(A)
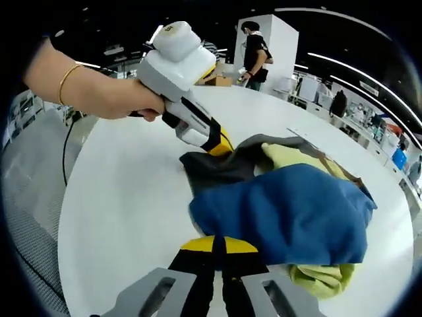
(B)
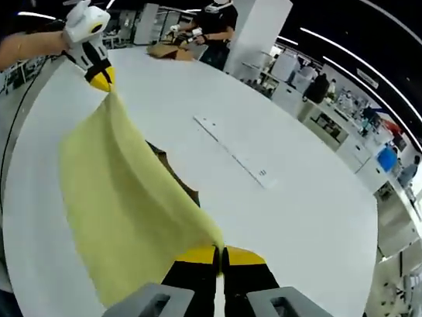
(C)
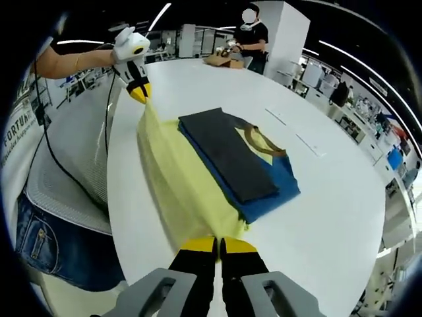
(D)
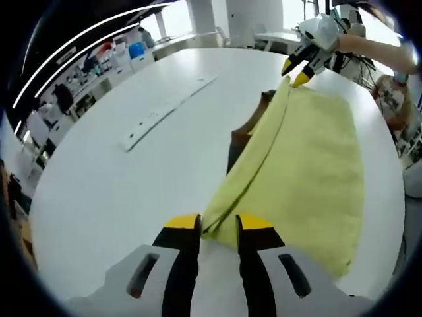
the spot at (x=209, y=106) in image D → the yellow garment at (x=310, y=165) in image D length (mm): 204
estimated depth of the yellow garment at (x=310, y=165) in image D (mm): 151
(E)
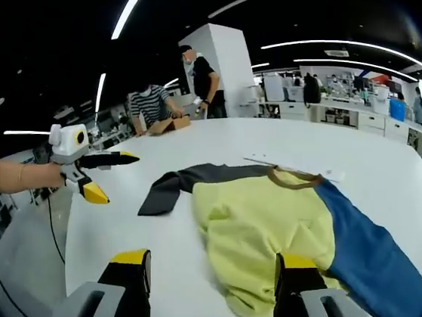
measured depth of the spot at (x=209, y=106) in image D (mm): 261
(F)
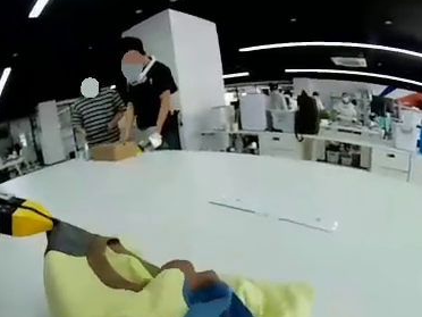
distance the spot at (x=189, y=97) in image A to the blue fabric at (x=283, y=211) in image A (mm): 171
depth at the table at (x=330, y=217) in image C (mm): 236
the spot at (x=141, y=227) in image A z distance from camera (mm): 119
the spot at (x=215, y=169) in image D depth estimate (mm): 176
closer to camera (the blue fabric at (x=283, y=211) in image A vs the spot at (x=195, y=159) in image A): blue fabric at (x=283, y=211) in image A
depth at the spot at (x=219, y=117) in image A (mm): 366
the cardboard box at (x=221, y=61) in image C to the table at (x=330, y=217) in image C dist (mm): 1374
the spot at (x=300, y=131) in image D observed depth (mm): 185
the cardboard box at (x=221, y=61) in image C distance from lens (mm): 990
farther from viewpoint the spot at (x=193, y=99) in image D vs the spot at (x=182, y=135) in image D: spot at (x=193, y=99) in image D
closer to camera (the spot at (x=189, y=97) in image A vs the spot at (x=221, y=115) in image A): spot at (x=189, y=97) in image A
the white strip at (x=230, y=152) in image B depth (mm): 399
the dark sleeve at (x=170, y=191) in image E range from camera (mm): 365
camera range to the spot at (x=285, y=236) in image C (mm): 207
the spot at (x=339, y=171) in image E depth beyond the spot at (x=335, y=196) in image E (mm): 72
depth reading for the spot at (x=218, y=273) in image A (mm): 95
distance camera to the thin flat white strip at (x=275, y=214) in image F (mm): 478
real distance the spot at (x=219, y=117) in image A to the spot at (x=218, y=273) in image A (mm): 357
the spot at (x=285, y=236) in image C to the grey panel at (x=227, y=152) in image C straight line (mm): 209
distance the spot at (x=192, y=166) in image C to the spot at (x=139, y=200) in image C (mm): 121
